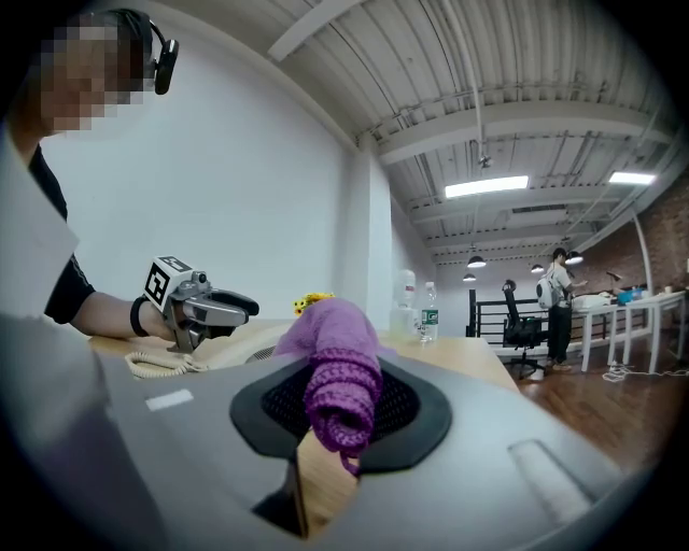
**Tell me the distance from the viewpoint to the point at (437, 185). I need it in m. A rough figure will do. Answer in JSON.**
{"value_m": 2.6}

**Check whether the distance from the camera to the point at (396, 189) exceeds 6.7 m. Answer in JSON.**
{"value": false}

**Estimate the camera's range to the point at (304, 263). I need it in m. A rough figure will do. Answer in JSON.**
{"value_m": 1.1}

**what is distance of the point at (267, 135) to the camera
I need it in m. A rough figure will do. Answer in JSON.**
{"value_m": 0.9}

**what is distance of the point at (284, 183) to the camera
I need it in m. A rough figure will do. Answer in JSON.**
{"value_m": 1.0}

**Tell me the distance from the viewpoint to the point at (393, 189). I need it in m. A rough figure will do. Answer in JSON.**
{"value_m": 2.7}

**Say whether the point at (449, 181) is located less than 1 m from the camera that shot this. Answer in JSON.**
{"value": false}

